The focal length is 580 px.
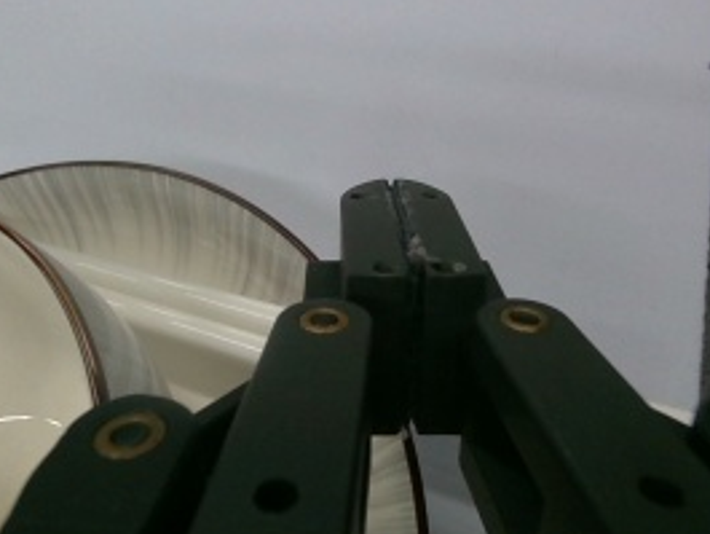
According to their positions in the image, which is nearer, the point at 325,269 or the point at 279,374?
the point at 279,374

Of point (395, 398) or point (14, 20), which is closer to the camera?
point (395, 398)

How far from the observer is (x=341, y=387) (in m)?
0.065

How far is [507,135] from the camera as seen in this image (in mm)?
164

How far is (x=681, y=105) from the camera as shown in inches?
6.24

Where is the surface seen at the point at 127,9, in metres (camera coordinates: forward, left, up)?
(0.215, 0.085, 0.096)

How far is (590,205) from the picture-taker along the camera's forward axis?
0.153 metres

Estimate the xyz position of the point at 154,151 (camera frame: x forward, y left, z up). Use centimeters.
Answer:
(18.3, 6.3, 3.6)

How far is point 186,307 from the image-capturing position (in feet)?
0.488

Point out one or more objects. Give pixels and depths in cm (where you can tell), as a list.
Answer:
- plate [140, 213]: 14.9 cm
- bowl [20, 374]

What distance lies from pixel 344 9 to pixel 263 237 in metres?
0.101

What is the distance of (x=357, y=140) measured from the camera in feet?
0.564

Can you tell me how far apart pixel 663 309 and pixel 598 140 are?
49 mm

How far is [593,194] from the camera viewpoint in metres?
0.154

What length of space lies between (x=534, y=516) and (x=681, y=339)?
0.090 m

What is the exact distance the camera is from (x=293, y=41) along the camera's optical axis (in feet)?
0.631

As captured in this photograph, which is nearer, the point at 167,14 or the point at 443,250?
the point at 443,250

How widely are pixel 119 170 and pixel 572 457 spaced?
0.420 ft
